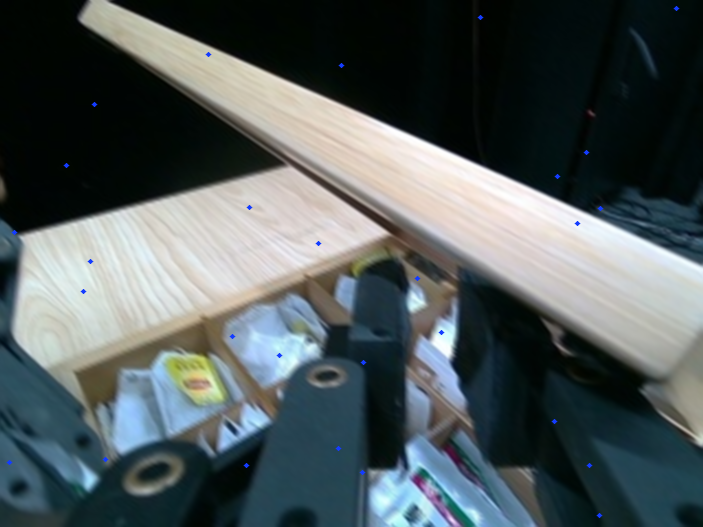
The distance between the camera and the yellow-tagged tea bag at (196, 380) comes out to 25.8 cm.
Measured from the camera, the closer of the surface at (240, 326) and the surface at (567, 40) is the surface at (240, 326).
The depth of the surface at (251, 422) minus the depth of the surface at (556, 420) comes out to 15.5 cm.
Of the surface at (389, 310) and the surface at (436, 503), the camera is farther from the surface at (436, 503).
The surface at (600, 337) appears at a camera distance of 5.8 cm.
